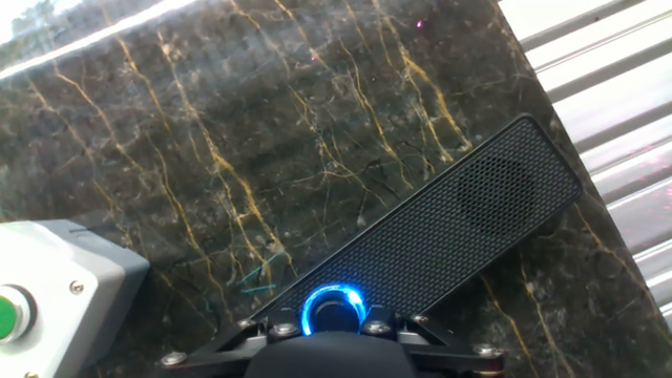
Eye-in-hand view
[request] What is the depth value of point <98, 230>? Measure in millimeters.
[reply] 317 millimeters
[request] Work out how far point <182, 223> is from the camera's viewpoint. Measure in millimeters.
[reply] 316 millimeters
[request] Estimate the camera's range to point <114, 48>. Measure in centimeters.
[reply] 32.1 centimeters
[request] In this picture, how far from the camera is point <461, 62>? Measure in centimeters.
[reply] 32.0 centimeters
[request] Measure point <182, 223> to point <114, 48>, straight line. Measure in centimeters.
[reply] 12.6 centimeters
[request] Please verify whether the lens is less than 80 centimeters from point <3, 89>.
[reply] yep
